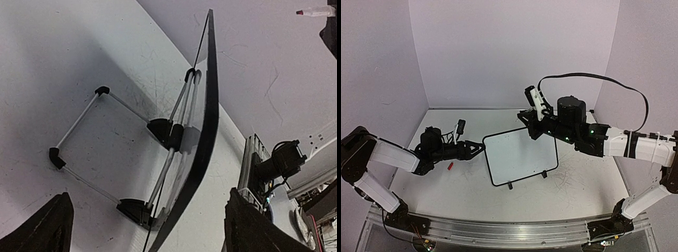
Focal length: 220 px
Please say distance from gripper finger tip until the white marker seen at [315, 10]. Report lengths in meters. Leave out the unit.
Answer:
0.185
